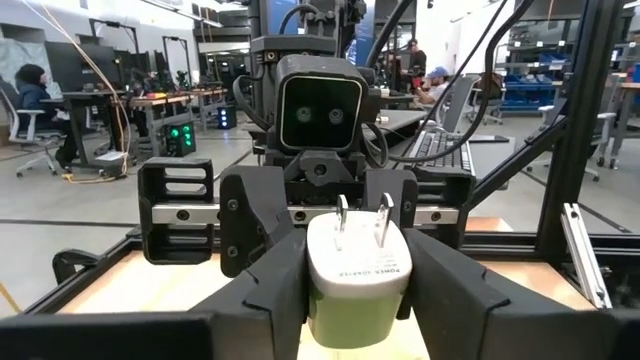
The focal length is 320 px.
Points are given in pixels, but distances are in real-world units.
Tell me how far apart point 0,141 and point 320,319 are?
657.0 cm

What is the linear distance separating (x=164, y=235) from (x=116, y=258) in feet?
1.469

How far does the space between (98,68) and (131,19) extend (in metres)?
1.599

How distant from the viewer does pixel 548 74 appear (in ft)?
16.900

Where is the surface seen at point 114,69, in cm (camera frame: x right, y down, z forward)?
(-259.8, -142.1, 399.9)

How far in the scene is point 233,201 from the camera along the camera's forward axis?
0.504ft

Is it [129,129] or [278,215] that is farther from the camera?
[129,129]

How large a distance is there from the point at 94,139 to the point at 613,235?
5278 millimetres

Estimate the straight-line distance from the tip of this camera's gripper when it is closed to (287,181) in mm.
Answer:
78

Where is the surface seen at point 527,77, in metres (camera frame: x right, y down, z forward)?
(3.307, -1.709, 5.175)

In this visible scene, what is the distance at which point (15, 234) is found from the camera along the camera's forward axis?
245.6 cm

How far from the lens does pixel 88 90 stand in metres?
3.756

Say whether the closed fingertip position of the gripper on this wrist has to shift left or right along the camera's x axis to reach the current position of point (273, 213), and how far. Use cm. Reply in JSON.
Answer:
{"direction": "left", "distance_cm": 3.2}

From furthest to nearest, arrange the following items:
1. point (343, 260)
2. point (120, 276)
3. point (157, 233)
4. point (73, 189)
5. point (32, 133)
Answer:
point (32, 133)
point (73, 189)
point (120, 276)
point (157, 233)
point (343, 260)

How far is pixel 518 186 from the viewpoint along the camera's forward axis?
10.807ft

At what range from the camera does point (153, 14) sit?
501.4 centimetres

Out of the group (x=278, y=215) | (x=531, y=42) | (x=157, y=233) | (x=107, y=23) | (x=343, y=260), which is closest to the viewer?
(x=343, y=260)

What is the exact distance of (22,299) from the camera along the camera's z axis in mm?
1744

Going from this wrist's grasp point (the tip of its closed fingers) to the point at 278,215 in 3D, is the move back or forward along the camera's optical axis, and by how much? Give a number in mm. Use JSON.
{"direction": "forward", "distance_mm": 31}

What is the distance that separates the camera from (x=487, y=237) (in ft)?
1.855

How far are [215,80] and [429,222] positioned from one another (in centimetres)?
600.4

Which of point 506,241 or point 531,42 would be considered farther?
point 531,42

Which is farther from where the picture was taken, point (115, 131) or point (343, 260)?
point (115, 131)

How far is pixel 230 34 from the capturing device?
17.963 feet

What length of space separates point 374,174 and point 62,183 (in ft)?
14.735

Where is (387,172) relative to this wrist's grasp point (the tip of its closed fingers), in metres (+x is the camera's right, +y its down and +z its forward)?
(0.023, -0.025, 0.056)

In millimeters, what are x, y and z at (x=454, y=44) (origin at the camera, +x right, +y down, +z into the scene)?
(1988, -2094, 4847)
